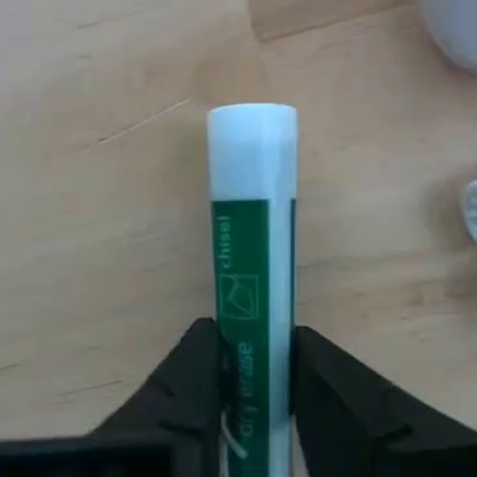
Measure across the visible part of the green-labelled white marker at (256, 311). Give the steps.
True size ≈ 1.5 cm
Opposite edges: (217, 311), (292, 311)
Apparent size = 292 − 217 = 75 px
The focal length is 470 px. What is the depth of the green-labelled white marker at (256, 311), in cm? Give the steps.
Depth = focal length × true size / apparent size = 470 × 1.5 / 75 = 9.4 cm
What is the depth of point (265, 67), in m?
0.102
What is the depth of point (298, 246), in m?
0.109
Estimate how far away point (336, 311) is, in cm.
11.2
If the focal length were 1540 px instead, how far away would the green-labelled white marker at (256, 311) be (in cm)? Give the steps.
Depth = focal length × true size / apparent size = 1540 × 1.5 / 75 = 30.8 cm
